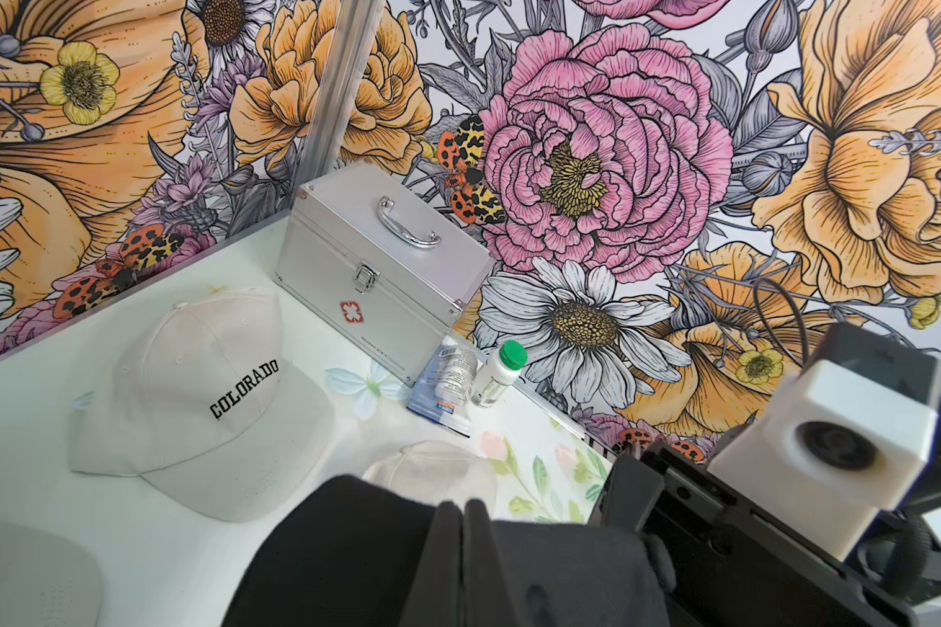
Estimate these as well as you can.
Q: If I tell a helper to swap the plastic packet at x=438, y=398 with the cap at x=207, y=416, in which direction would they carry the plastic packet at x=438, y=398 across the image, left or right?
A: left
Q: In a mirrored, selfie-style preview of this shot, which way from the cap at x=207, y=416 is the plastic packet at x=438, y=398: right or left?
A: left
